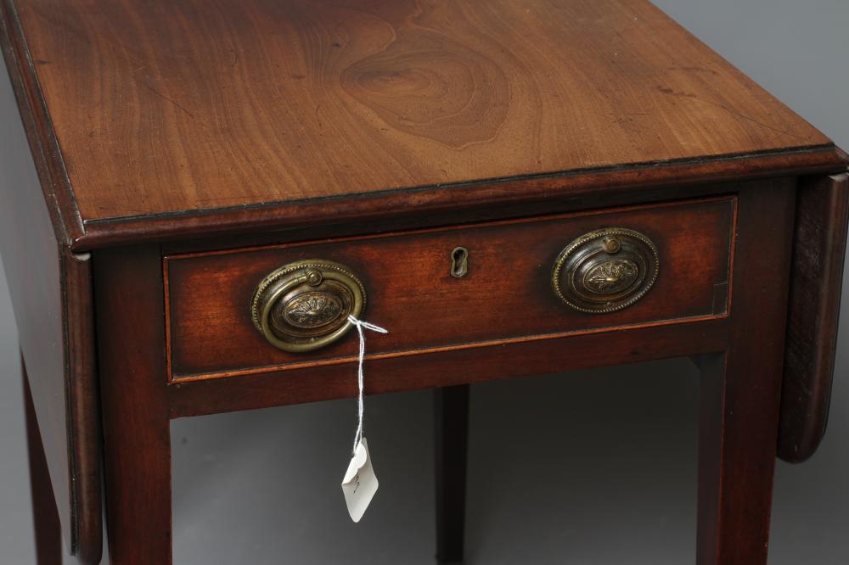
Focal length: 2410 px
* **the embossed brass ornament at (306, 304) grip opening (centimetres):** 7.7
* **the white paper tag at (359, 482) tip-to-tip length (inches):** 2.3
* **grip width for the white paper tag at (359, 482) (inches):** 1.0
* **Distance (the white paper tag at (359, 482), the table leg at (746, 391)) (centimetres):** 28.7
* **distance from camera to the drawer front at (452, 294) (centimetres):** 165.5
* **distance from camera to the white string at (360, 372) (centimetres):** 165.3
